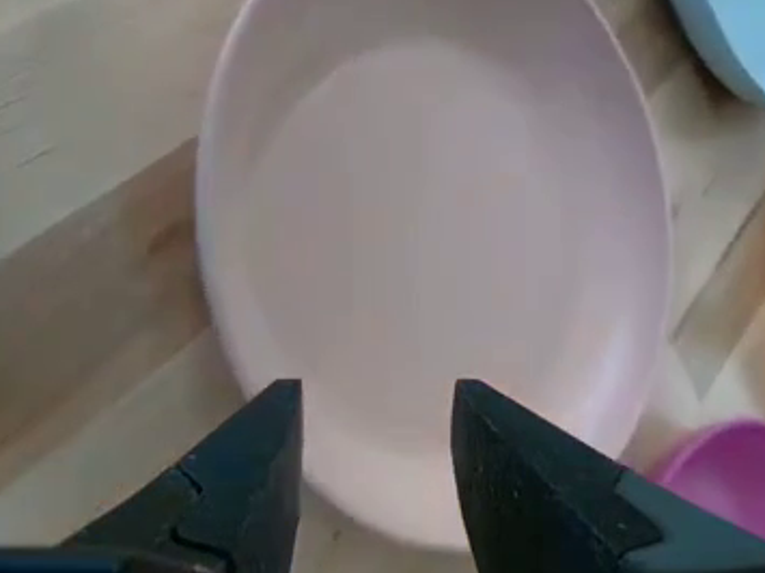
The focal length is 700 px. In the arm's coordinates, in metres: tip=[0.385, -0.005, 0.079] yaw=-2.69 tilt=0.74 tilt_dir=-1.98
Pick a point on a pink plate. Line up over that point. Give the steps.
Pink plate: at (432, 197)
Spot straight below the gripper: (171, 394)
Offset right in the picture ~ 0.090 m
Offset up in the picture ~ 0.064 m
Picture right, in the arm's axes = (cos(yaw), sin(yaw)) = (cos(-2.69), sin(-2.69)) = (-0.900, -0.436)
Picture up, in the arm's axes = (-sin(yaw), cos(yaw)) = (0.436, -0.900)
Move = offset right * picture right + offset up * picture up = 0.090 * (-0.900, -0.436) + 0.064 * (0.436, -0.900) = (-0.053, -0.097) m
Goal = tip + move = (0.385, -0.005) + (-0.053, -0.097) = (0.332, -0.102) m
Distance to move = sqrt((-0.053)**2 + (-0.097)**2) = 0.111 m
Already lined up (within 0.02 m)? 0.111 >= 0.02, so no
